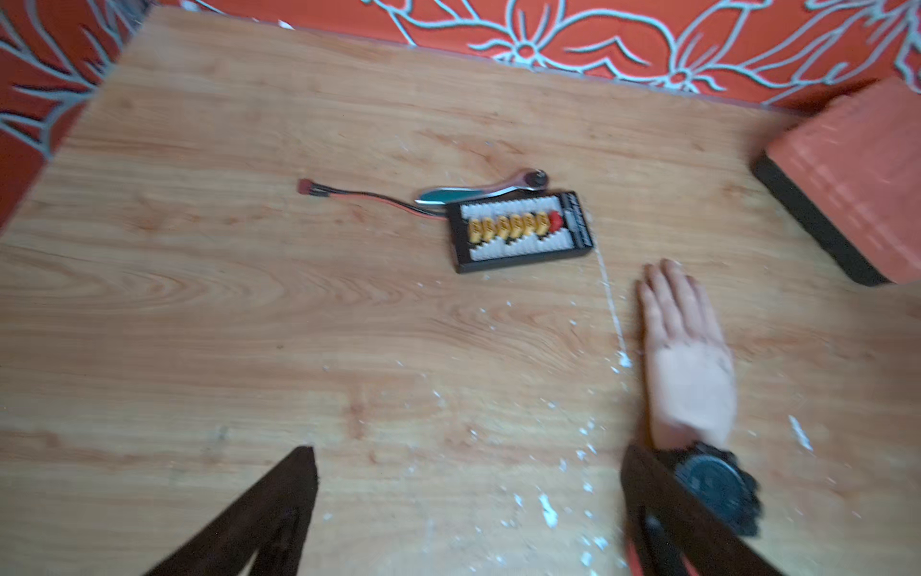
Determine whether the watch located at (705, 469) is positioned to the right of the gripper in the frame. yes
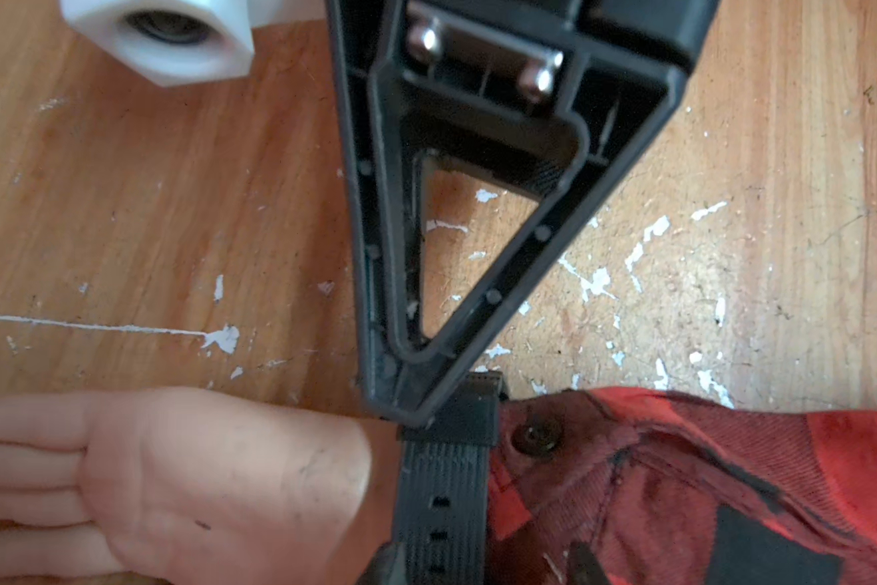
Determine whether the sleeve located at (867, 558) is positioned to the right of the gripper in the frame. yes
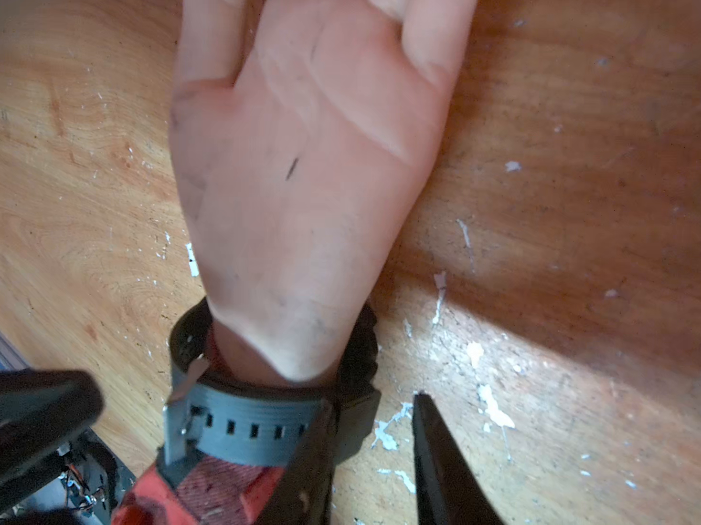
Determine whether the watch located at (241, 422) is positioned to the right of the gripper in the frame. no
